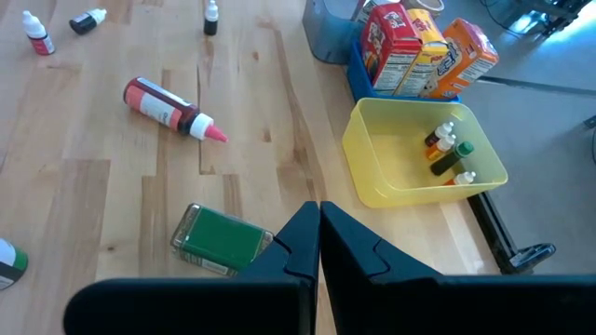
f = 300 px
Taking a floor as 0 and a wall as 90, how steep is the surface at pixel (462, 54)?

78 degrees

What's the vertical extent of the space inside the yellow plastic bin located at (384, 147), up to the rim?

63 millimetres

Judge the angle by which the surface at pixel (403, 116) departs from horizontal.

84 degrees

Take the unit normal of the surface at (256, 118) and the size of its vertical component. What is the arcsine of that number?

90 degrees

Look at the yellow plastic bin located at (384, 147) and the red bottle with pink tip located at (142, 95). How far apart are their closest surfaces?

145 millimetres

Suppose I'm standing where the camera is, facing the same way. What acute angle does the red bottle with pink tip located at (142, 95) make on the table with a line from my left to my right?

22 degrees

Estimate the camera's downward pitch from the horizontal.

56 degrees

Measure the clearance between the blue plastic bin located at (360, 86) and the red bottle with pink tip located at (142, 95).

197 millimetres

